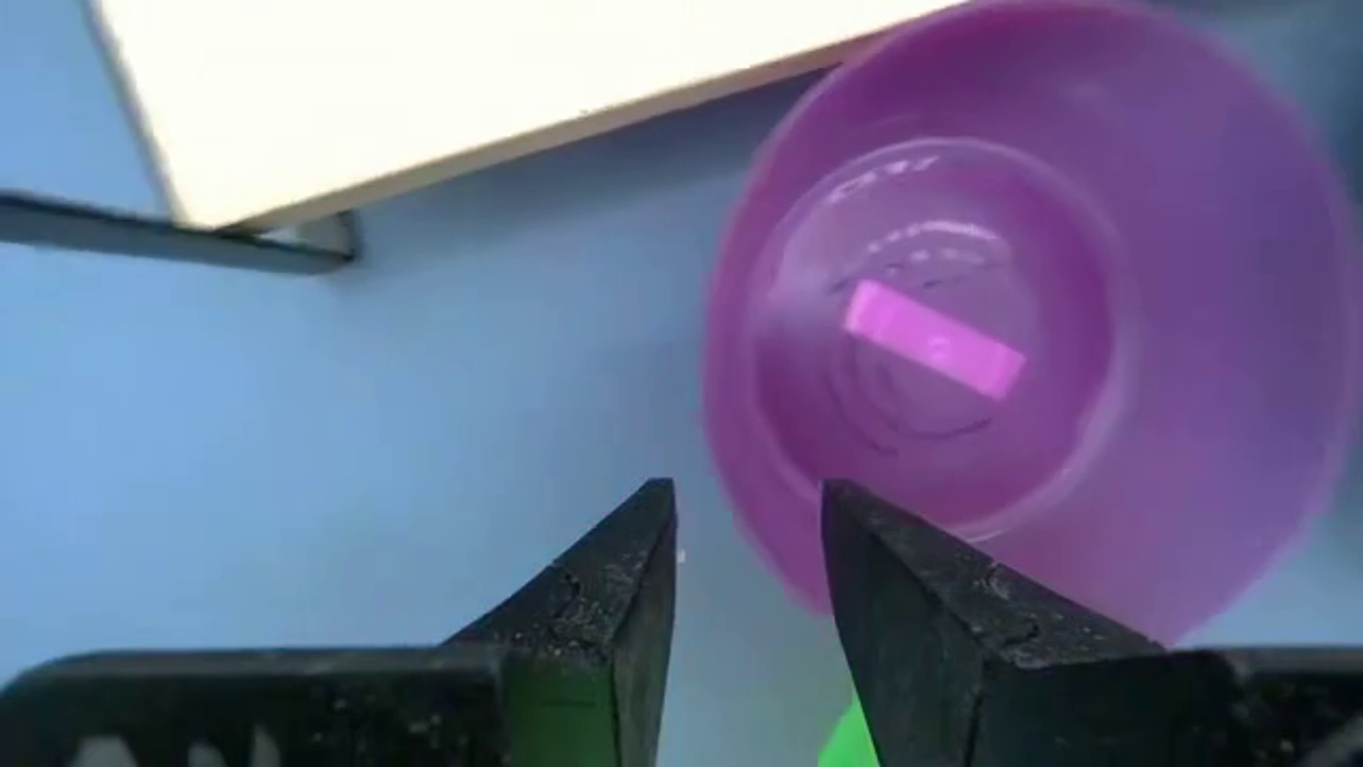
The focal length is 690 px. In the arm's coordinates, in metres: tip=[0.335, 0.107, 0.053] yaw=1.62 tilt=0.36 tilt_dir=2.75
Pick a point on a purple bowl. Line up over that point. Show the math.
Purple bowl: at (1023, 320)
Spot straight below the gripper: (688, 461)
Gap right in the image ≈ 0.073 m
Gap up in the image ≈ 0.033 m
Image right, in the arm's axes = (cos(yaw), sin(yaw)) = (cos(1.62), sin(1.62)) = (-0.049, 0.999)
Image up, in the arm's axes = (-sin(yaw), cos(yaw)) = (-0.999, -0.049)
Move = gap right × image right + gap up × image up = 0.073 × (-0.049, 0.999) + 0.033 × (-0.999, -0.049) = (-0.037, 0.071) m
New position = tip + move = (0.335, 0.107) + (-0.037, 0.071) = (0.298, 0.178) m
Length of the move = √((-0.037)² + 0.071²) = 0.080 m
Lined up before the move (within 0.02 m)? 0.080 ≥ 0.02, so no
